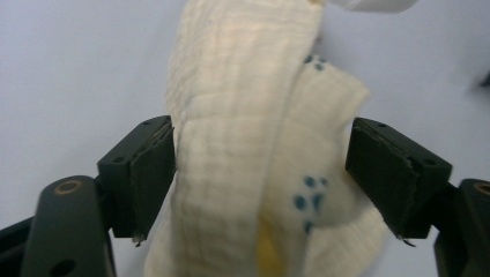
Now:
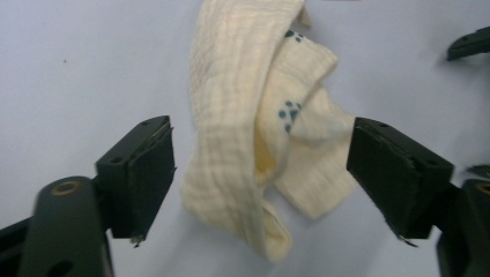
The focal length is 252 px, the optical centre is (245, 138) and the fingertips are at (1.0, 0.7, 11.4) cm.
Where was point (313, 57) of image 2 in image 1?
[339, 93]
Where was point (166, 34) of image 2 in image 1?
[140, 40]
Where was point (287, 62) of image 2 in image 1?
[303, 104]
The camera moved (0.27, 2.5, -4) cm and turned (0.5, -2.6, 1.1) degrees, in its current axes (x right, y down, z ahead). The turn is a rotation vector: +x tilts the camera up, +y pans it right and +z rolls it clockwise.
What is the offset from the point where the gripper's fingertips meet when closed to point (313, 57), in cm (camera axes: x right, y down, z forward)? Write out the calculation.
Match in image 1: (339, 93)
Lens distortion: small
Corrected for the turn = (339, 93) rotated by (-0.5, 2.6, -1.1) degrees = (351, 93)
Shift in x = 351 - 313 = 38 px
Pixels from centre = 351 - 245 = 106 px
Depth = (focal length × move right - pixels from centre × move ahead) / shift = (252 × 0.27 - 106 × (-4)) / 38 = (68.04 - (-424)) / 38 = 492.04 / 38 = 12.9 cm
Right of the camera = (x - centre x) × depth / focal length = (313 - 245) × 12.9 / 252 = 3.5 cm
Down from the camera = (y - centre y) × depth / focal length = (57 - 138) × 12.9 / 252 = -4.1 cm
From the fingertips = (right, down, depth) - fingertips = (3.5, -4.1, 12.9) - (1.0, 0.7, 11.4) = (2.5, -4.8, 1.5) cm
Between the fingers? no
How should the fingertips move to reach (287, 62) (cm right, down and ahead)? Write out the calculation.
Match in image 1: (303, 104)
Lens distortion: small
Corrected for the turn = (303, 104) rotated by (-0.5, 2.6, -1.1) degrees = (314, 105)
Shift in y = 105 - 62 = 43 px
Pixels from centre = 105 - 138 = -33 px
Depth = (focal length × move down - pixels from centre × move ahead) / shift = (252 × 2.5 - (-33) × (-4)) / 43 = (630 - 132) / 43 = 498 / 43 = 11.6 cm
Right of the camera = (x - centre x) × depth / focal length = (287 - 245) × 11.6 / 252 = 1.9 cm
Down from the camera = (y - centre y) × depth / focal length = (62 - 138) × 11.6 / 252 = -3.5 cm
From the fingertips = (right, down, depth) - fingertips = (1.9, -3.5, 11.6) - (1.0, 0.7, 11.4) = (0.9, -4.2, 0.2) cm
Between the fingers? no
